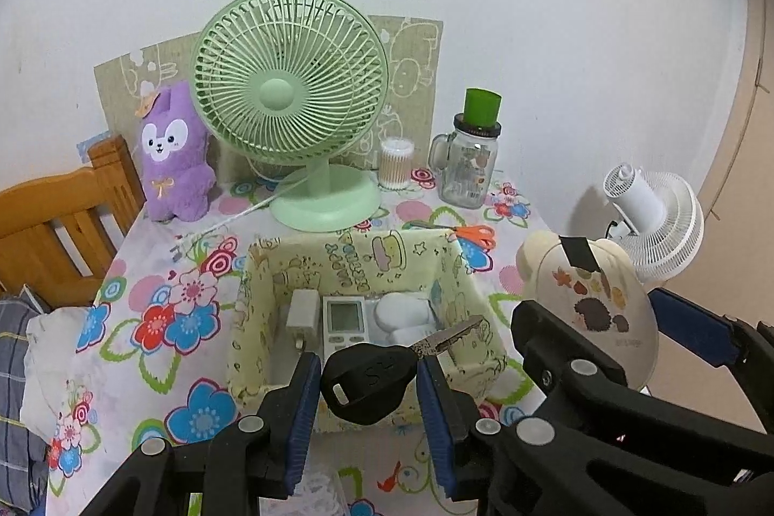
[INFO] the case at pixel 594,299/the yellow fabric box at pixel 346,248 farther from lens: yellow fabric box
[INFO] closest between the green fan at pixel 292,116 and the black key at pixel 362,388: black key
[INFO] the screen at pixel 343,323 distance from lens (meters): 0.32
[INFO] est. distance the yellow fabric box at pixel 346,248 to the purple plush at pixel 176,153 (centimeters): 32
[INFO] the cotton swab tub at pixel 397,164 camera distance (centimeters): 51
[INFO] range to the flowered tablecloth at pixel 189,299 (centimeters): 37
